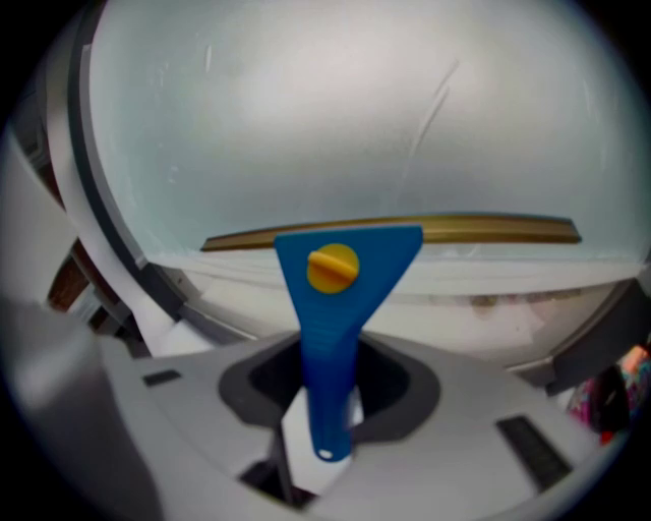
distance from camera to the spot at pixel x=329, y=283 in inches? Format: JSON
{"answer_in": 3.4}
How far back from the lens is the spot at pixel x=445, y=315 in inches? Format: JSON
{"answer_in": 18.6}
what is distance of the spot at pixel x=343, y=309 to the camera
[inches] Format: JSON
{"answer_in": 3.3}
What distance separates the spot at pixel x=288, y=238 from the spot at pixel x=343, y=309 in inches? Format: JSON
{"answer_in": 2.3}
Give me the range from the camera to the spot at pixel x=405, y=237. [inches] Format: JSON
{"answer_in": 3.3}
